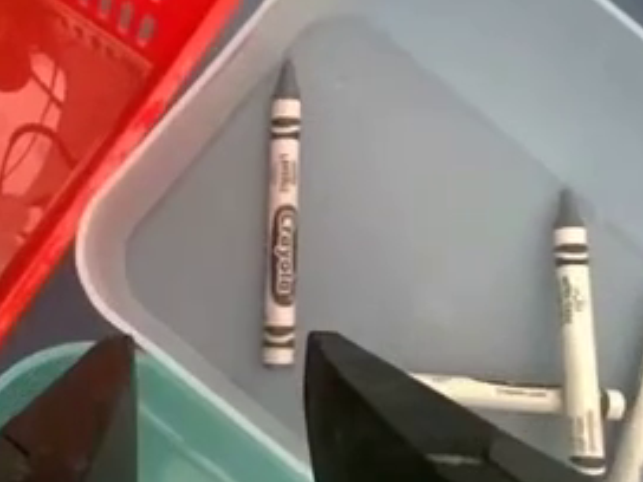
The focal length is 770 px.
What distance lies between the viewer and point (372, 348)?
233 mm

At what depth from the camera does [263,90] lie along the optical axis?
0.760 ft

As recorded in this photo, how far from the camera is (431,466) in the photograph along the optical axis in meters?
0.072

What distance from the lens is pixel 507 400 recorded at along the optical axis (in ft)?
0.765

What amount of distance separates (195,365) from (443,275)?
3.08 inches

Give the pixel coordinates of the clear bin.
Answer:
(459,138)

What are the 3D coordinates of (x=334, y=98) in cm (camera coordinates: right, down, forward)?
(0.3, -4.3, 23.7)

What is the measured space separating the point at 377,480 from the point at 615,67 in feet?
0.491

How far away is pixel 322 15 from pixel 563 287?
10.5cm

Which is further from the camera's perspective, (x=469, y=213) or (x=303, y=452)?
(x=469, y=213)

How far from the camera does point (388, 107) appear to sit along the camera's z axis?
241mm

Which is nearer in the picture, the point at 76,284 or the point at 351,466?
the point at 351,466

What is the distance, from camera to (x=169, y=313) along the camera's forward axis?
218mm

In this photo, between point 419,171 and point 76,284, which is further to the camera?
point 419,171

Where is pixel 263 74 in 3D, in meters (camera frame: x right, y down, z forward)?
(-0.018, -0.049, 0.231)

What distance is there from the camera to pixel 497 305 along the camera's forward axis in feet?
0.797

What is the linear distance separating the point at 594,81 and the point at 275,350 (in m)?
0.106

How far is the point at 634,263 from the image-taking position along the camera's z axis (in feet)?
0.834
